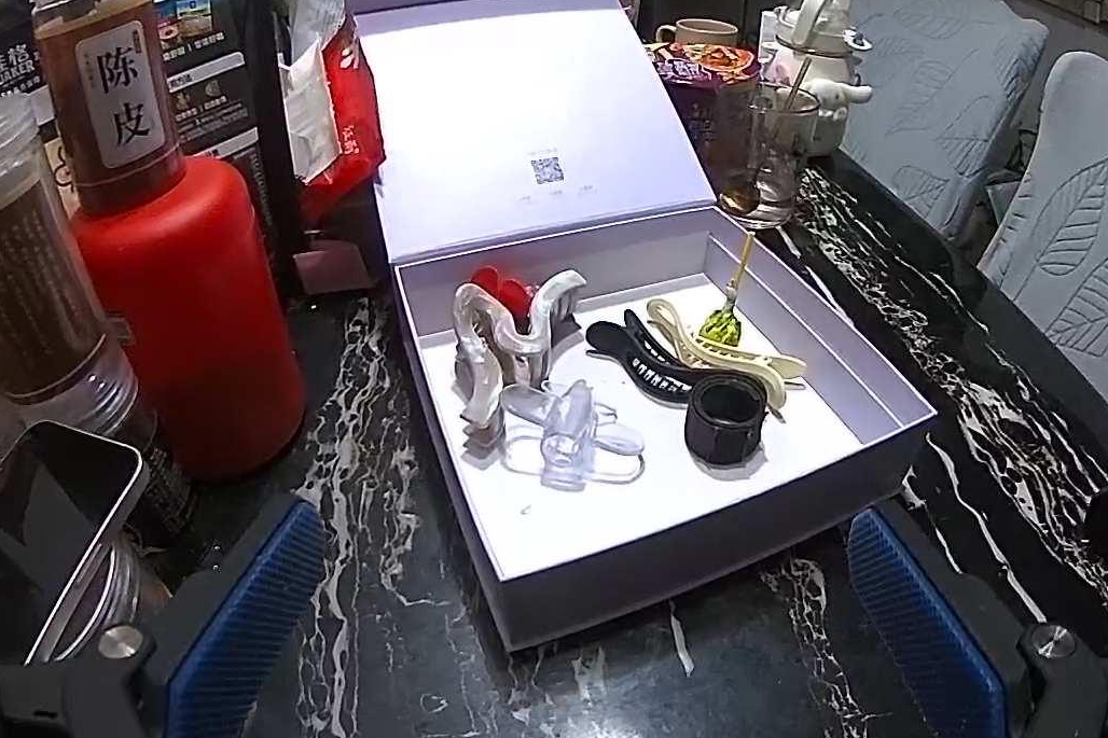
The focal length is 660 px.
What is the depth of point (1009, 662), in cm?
6.3
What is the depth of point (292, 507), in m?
0.103
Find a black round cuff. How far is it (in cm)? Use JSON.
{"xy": [726, 418], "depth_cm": 35.6}
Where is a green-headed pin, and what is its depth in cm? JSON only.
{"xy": [724, 321], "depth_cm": 39.1}
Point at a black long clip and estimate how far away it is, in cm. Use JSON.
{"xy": [649, 364], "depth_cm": 37.2}
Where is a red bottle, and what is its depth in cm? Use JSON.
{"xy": [196, 316], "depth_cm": 26.5}
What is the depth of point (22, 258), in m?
0.168
